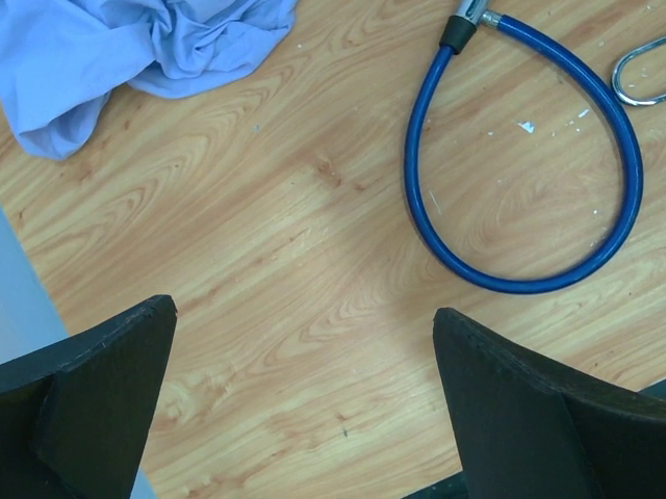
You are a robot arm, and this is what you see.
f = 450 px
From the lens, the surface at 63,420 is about 80 millimetres away.
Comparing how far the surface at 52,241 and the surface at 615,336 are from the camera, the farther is the surface at 52,241.
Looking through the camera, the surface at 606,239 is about 368 millimetres away.
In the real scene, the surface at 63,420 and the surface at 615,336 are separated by 401 millimetres, point to point.
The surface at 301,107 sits 407 millimetres from the camera.
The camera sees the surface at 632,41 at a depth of 361 millimetres.
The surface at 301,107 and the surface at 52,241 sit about 298 millimetres from each other.
